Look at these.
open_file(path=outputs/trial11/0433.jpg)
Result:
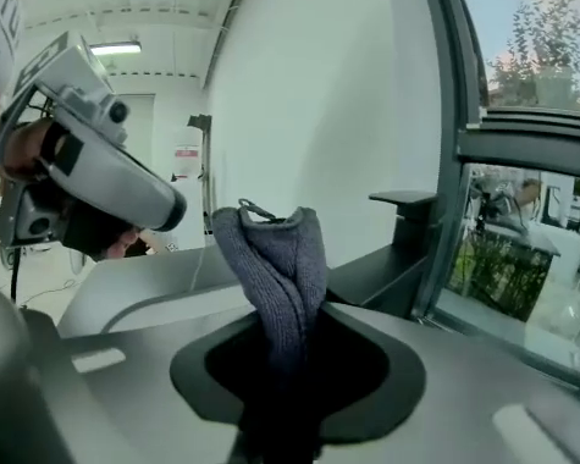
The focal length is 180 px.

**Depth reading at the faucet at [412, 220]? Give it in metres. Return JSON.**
{"value_m": 0.157}

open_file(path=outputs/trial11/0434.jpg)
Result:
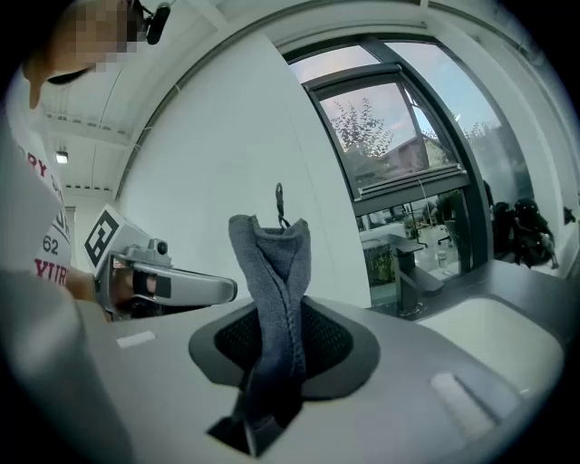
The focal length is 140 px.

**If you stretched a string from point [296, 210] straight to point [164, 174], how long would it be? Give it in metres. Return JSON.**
{"value_m": 1.088}

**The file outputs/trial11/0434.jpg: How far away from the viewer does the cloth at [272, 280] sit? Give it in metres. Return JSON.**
{"value_m": 0.082}

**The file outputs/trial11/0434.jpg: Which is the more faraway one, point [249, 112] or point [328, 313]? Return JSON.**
{"value": "point [249, 112]"}

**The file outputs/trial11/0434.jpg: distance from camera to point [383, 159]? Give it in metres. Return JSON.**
{"value_m": 0.575}

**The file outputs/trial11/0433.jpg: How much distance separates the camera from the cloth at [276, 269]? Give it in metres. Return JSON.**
{"value_m": 0.096}

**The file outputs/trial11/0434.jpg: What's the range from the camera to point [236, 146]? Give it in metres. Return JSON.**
{"value_m": 0.524}

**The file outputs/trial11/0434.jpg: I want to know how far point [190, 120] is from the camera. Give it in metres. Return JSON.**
{"value_m": 0.704}

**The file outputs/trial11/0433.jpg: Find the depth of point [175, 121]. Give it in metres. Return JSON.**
{"value_m": 2.996}

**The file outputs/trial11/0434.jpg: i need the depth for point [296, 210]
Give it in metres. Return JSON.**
{"value_m": 0.427}

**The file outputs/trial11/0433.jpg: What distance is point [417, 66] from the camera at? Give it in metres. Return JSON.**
{"value_m": 0.223}

